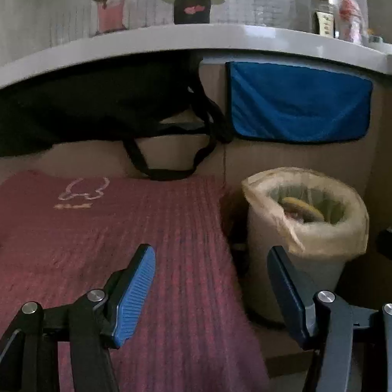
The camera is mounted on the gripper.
Relative to the counter at (171, 41), the surface at (373, 224) is further back by 123 mm.
distance from the round disc at (300, 207) to the mat at (93, 254) is roughly 385 mm
In the real scene, the surface at (245, 112) and the counter at (171, 41) are separated by 209 mm, point to point.
The lined bin at (306, 235) lies at a distance from the surface at (373, 224) of about 354 mm.
The camera sees the towel at (298, 103) at a depth of 441 mm.
The segment joining the bag at (86, 115) and the towel at (298, 103) has a length of 456 mm.
Between the mat at (93, 254) and the round disc at (300, 207), the one lying at greater depth is the round disc.
